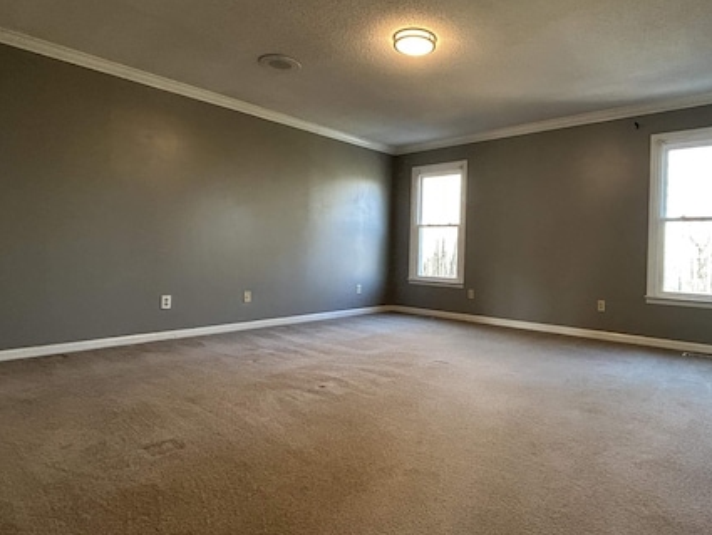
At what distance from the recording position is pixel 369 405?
275 centimetres

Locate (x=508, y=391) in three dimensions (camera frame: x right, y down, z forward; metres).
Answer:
(1.03, 0.83, 2.91)

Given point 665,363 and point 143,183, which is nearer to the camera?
point 665,363

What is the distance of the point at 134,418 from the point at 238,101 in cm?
360

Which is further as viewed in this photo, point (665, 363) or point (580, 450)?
point (665, 363)

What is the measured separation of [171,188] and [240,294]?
1.32 meters

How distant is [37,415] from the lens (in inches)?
108

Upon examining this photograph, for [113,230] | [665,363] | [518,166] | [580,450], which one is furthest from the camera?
[518,166]

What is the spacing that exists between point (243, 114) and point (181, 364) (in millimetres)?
2865

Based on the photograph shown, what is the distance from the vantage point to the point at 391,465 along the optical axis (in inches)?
77.5

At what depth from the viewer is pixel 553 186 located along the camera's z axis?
197 inches

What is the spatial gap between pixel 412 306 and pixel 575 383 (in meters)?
3.73

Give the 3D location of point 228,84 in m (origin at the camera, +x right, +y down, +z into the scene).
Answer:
(-1.20, -1.80, 4.62)

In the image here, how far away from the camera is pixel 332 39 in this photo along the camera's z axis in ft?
11.1

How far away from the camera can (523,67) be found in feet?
11.7

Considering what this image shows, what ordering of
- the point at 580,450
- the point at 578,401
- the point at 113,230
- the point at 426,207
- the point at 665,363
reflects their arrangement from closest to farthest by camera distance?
1. the point at 580,450
2. the point at 578,401
3. the point at 665,363
4. the point at 113,230
5. the point at 426,207

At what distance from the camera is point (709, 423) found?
7.32ft

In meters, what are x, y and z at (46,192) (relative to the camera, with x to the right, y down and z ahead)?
(-2.45, -0.62, 4.09)

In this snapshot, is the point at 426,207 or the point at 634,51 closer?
the point at 634,51

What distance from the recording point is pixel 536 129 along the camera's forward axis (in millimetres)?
5152

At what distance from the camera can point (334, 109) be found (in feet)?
16.9

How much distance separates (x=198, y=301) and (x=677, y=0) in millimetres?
4794

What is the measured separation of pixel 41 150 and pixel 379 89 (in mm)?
2864
